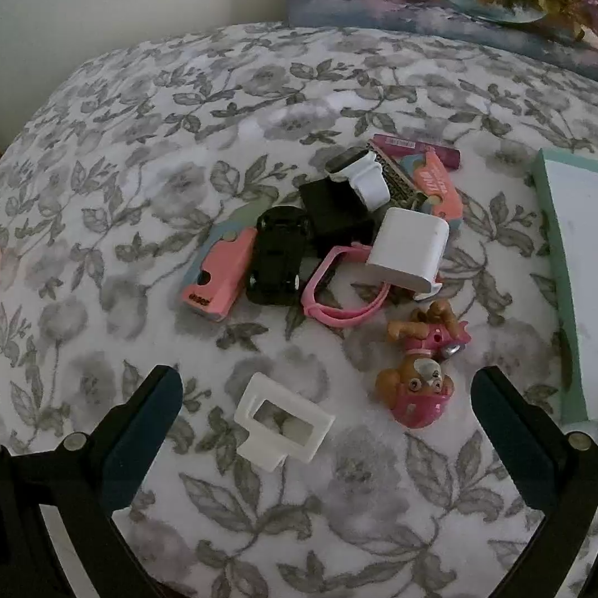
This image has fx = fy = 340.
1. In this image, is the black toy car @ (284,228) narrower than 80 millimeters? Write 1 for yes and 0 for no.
1
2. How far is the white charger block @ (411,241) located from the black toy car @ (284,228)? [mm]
88 millimeters
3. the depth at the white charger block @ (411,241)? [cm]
20.1 centimeters
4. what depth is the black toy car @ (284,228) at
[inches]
9.4 inches
